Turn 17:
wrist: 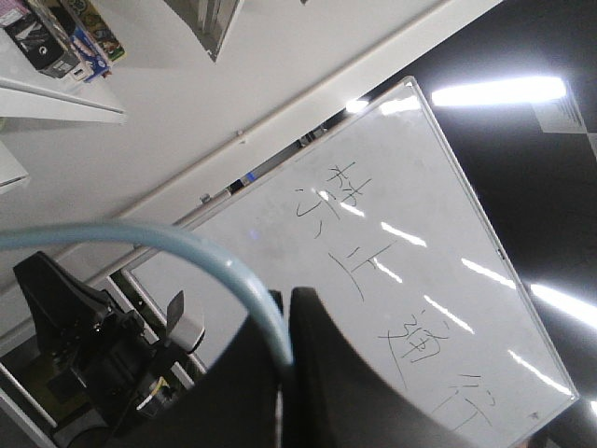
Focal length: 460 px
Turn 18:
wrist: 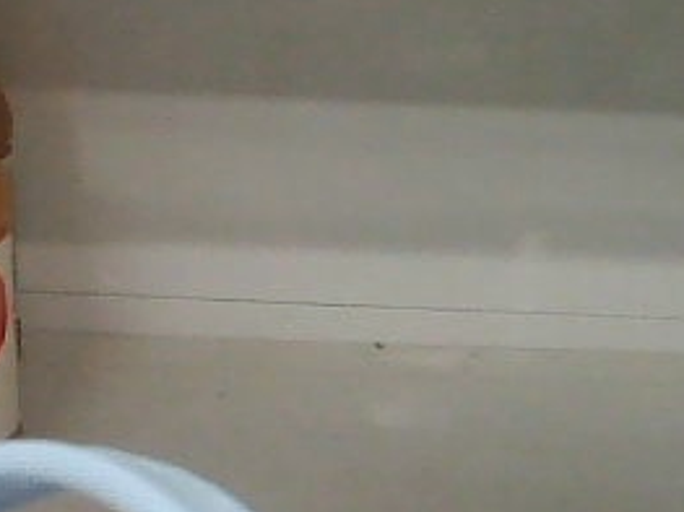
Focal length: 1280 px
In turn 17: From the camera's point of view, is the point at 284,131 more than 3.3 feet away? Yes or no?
Yes.
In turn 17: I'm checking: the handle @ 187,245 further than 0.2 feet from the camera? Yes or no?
Yes.
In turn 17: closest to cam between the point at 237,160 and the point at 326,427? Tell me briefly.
Looks like the point at 326,427.
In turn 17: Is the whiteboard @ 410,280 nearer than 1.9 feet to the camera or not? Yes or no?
No.
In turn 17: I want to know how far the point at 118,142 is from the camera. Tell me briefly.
Depth: 4.4 feet.
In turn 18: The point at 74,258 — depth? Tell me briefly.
About 2.1 feet.
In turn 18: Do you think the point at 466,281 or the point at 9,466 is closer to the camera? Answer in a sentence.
The point at 9,466 is nearer.
